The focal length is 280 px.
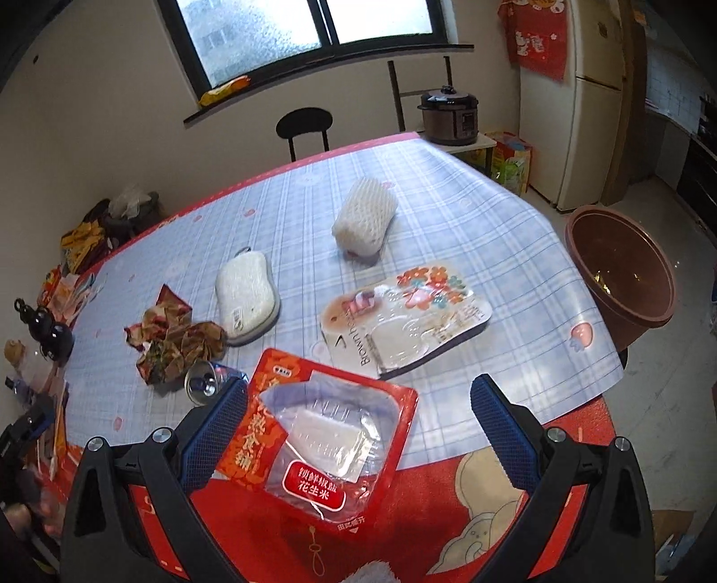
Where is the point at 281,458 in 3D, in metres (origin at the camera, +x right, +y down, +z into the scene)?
(-0.059, 0.124, 0.183)

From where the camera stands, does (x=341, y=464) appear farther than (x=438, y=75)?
No

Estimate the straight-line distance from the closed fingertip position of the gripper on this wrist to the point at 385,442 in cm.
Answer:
12.6

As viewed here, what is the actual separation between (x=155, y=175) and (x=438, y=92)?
1.486m

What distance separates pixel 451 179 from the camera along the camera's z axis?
0.402m

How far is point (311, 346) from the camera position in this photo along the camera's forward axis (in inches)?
11.52

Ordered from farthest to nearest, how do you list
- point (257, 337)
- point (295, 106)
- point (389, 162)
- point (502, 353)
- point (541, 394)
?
point (295, 106)
point (389, 162)
point (257, 337)
point (502, 353)
point (541, 394)

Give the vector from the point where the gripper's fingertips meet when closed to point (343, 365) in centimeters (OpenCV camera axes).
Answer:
(-1.4, 3.0, 13.8)

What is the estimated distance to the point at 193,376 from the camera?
26.2cm

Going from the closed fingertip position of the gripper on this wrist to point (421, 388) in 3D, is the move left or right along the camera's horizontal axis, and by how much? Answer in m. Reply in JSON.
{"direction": "right", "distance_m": 0.058}

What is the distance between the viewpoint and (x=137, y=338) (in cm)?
29.9

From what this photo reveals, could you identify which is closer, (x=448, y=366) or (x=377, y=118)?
(x=448, y=366)

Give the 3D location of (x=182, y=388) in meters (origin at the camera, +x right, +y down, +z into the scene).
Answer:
(-0.227, 0.117, 0.293)

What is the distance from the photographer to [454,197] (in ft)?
1.245

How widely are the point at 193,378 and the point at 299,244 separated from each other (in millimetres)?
242

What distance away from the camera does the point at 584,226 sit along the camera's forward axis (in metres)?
0.369

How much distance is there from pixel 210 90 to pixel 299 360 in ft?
4.705

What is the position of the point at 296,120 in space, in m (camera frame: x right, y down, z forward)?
(-0.237, -0.703, 0.910)

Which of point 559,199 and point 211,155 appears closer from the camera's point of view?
point 211,155

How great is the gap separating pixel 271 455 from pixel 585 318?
0.307 meters

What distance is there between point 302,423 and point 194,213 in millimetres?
611

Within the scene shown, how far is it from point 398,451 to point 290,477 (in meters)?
0.084

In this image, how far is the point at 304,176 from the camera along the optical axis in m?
0.542

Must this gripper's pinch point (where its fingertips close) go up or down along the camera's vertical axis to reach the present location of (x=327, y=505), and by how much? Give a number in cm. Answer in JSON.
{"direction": "down", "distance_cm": 11.5}

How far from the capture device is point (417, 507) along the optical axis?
0.175 metres

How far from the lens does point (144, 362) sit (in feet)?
0.906

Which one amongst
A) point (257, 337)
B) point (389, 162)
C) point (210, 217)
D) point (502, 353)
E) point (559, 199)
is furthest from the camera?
point (559, 199)
